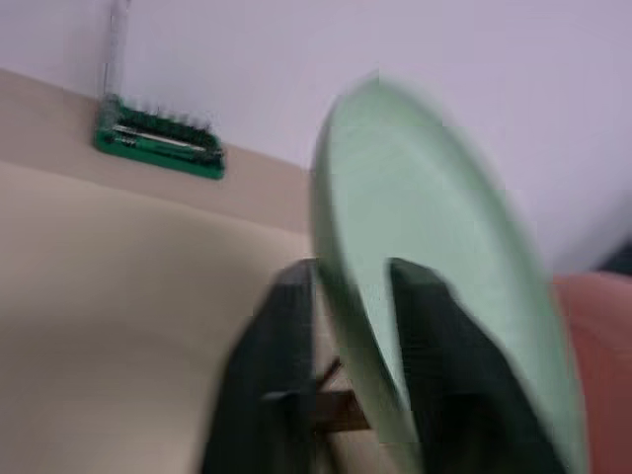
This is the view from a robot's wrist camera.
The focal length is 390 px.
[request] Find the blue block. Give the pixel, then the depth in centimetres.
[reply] Not visible.
